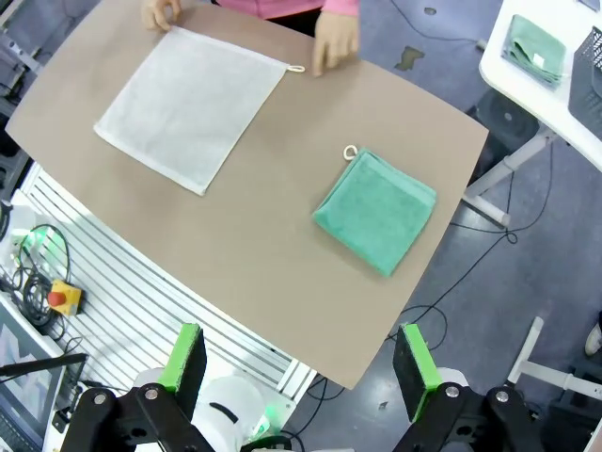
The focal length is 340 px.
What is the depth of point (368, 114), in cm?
65.4
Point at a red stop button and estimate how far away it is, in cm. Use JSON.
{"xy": [59, 297], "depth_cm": 68.0}
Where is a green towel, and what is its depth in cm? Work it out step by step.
Location: (376, 212)
Endpoints: (337, 181), (416, 238)
Size in the image = √((416 − 337)² + (238 − 181)²) = 97 px
True size ≈ 17.3 cm
Depth = focal length × true size / size in the image = 340 × 17.3 / 97 = 60.6 cm
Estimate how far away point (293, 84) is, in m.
0.674
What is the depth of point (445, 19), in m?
1.693
